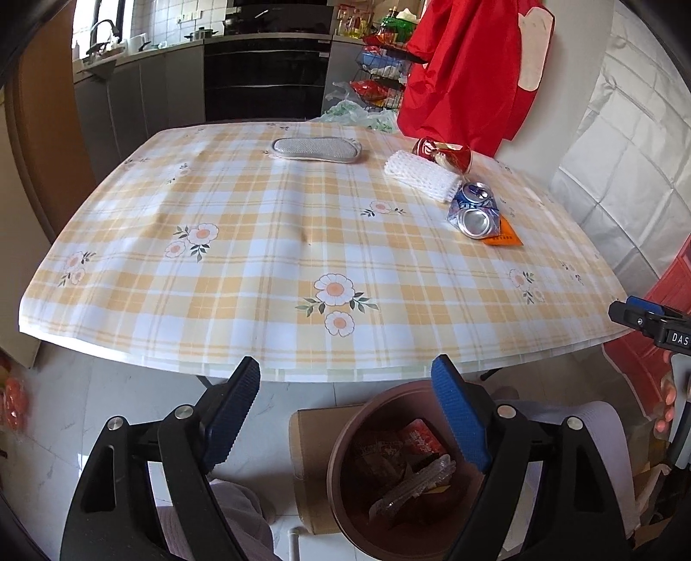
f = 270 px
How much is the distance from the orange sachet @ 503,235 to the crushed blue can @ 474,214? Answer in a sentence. A straight line from the orange sachet @ 503,235 to the crushed blue can @ 474,214 would be 59mm long.
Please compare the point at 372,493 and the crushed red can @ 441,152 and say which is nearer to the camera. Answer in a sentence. Of the point at 372,493 and the crushed red can @ 441,152, the lower depth value goes to the point at 372,493.
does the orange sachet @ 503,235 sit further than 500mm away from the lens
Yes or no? no
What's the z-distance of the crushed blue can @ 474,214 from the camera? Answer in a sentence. The estimated depth of the crushed blue can @ 474,214 from the camera is 344mm.
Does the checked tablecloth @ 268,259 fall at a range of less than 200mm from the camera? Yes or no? no
